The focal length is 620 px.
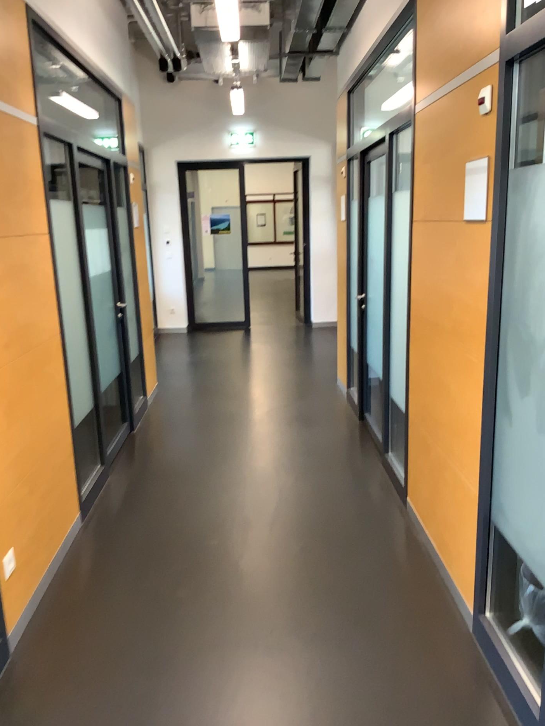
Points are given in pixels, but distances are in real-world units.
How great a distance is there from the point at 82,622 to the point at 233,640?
65cm

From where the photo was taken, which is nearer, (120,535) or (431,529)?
(431,529)

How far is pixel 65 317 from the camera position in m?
3.25

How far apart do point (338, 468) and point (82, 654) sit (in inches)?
82.1

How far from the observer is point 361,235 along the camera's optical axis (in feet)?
15.7

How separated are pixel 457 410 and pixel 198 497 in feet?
5.94

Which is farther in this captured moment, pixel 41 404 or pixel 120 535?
pixel 120 535

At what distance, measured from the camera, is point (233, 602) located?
106 inches

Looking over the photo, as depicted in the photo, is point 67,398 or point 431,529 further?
point 67,398

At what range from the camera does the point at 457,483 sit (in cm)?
251

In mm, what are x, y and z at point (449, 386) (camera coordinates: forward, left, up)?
(2571, -730, -99)

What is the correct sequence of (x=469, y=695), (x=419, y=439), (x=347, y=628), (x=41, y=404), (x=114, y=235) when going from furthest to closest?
1. (x=114, y=235)
2. (x=419, y=439)
3. (x=41, y=404)
4. (x=347, y=628)
5. (x=469, y=695)

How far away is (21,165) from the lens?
2.57 meters

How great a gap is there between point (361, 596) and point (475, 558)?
22.0 inches

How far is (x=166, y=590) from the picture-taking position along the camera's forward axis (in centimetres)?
278

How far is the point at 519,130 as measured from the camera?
6.43 feet

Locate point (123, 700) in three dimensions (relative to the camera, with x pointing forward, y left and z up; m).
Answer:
(2.15, 0.52, -1.17)

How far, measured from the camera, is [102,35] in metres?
4.33

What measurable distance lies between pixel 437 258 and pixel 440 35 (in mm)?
910

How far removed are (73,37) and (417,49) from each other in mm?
2064

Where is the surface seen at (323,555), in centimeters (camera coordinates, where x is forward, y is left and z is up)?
(302, -25, -94)

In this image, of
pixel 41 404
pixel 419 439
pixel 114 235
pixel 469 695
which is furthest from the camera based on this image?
pixel 114 235

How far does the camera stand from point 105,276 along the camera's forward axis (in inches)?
177
